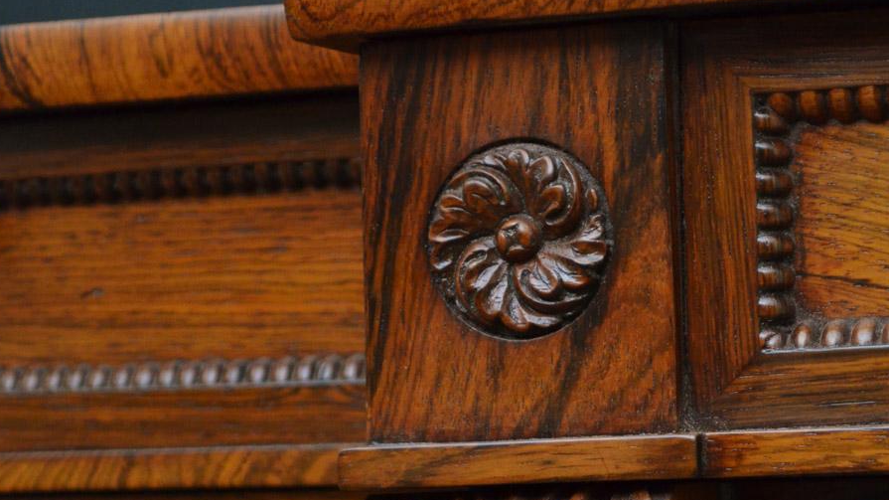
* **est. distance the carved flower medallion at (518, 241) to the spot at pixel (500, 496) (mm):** 65
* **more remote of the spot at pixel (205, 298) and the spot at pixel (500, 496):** spot at pixel (205, 298)
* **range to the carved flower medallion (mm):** 673
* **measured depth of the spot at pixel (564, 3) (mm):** 667
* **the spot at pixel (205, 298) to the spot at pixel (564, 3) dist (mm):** 202
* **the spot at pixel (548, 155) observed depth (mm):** 674
